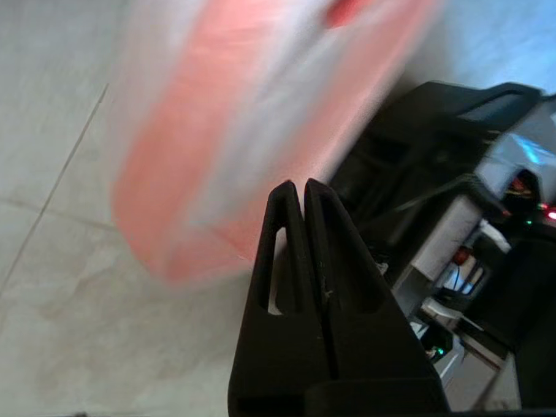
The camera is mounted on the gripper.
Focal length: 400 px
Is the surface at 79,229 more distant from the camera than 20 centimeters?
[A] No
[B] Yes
[B]
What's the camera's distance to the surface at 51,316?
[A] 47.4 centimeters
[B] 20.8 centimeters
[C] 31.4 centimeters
[A]
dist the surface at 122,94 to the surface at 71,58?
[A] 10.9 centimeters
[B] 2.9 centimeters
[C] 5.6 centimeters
[C]
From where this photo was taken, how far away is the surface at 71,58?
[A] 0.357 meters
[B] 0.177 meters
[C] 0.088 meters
[A]
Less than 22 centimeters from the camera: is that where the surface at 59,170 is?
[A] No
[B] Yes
[A]
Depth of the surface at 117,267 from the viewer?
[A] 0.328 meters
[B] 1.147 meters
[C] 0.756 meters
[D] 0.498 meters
[D]
